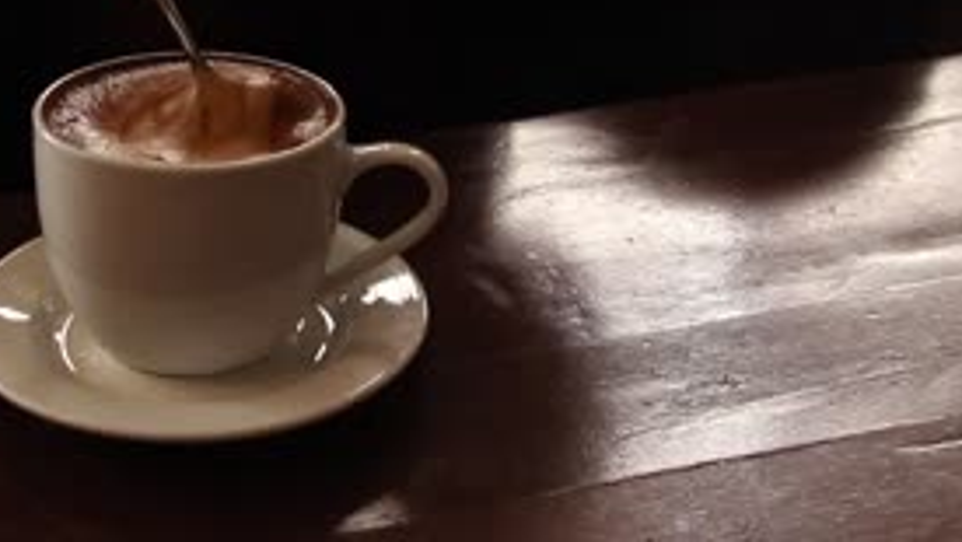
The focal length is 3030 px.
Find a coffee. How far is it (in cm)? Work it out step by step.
Location: (190, 110)
Endpoints: (43, 113), (337, 110)
Size in the image = √((337 − 43)² + (113 − 110)²) = 294 px
Real size ≈ 8.9 cm
Depth = focal length × real size ÷ size in the image = 3030 × 8.9 ÷ 294 = 91.7 cm
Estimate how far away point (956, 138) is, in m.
1.038
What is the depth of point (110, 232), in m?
0.895
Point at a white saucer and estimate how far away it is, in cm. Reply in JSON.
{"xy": [208, 403], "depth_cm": 89.7}
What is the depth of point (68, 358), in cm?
93.2
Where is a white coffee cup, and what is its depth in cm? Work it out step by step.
Location: (208, 236)
Endpoints: (47, 250), (442, 211)
Size in the image = √((442 − 47)² + (250 − 211)²) = 397 px
Real size ≈ 11.8 cm
Depth = focal length × real size ÷ size in the image = 3030 × 11.8 ÷ 397 = 90.1 cm
